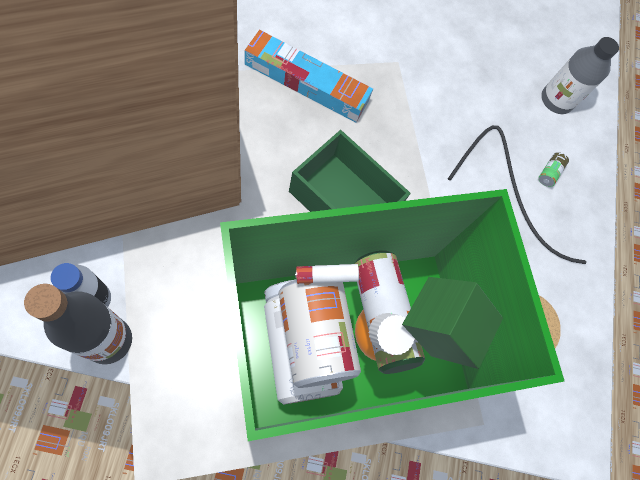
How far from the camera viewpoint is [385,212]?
1.812 ft

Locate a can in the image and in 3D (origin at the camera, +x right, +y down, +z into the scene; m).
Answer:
(386,299), at (0.074, 0.066, 0.604)

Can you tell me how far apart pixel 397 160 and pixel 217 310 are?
0.346 metres

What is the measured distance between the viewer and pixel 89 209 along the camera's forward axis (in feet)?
2.057

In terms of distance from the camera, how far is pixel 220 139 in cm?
57.4

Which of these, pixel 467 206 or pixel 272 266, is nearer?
pixel 467 206

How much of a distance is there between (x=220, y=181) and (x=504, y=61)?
21.31 inches

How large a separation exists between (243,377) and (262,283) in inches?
10.20

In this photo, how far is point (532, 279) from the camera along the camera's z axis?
21.31 inches

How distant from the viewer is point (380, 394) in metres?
0.699

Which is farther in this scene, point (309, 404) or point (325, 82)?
point (325, 82)

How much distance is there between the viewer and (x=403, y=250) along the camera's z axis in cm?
70.9

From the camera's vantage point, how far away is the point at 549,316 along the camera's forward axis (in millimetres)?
764

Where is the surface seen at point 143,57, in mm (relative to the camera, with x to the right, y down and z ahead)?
(-137, -142, 419)

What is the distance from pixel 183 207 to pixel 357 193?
0.813 feet

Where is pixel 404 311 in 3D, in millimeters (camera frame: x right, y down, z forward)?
(94, 80, 602)

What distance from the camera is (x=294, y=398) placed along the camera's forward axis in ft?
2.025

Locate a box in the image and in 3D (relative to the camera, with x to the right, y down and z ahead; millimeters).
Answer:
(307, 76), at (-19, -242, 802)

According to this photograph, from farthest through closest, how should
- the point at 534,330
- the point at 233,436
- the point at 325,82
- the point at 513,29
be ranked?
the point at 513,29 → the point at 325,82 → the point at 233,436 → the point at 534,330
